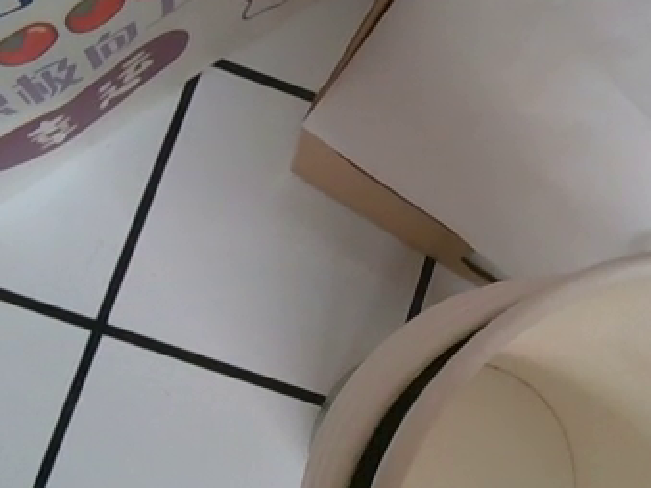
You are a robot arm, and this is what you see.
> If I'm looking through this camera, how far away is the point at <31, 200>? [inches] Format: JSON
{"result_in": 10.2}
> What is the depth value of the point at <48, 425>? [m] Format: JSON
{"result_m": 0.248}
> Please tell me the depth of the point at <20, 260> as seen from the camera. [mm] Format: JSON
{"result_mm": 255}
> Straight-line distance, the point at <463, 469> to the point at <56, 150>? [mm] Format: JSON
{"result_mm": 163}
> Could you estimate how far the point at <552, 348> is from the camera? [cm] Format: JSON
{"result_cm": 13.5}
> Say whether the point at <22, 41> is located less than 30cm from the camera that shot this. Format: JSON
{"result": true}
